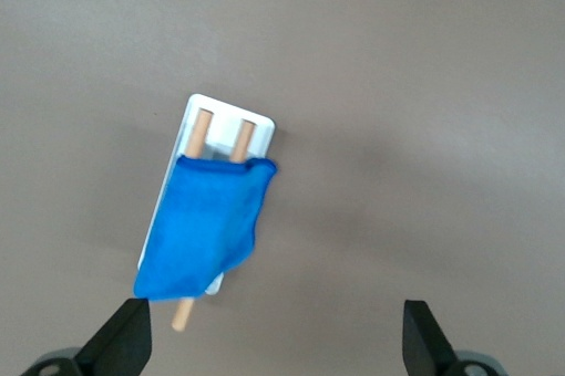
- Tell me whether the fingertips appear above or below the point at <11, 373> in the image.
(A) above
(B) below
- (A) above
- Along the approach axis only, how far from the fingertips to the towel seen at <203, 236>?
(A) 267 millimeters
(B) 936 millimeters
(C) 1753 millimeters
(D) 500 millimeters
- (A) 267 millimeters
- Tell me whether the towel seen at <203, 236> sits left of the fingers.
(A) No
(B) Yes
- (B) Yes
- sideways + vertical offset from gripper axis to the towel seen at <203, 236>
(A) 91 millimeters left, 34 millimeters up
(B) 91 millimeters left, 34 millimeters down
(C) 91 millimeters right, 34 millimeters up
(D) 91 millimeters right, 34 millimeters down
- (B) 91 millimeters left, 34 millimeters down
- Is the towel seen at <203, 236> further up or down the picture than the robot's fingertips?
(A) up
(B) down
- (A) up
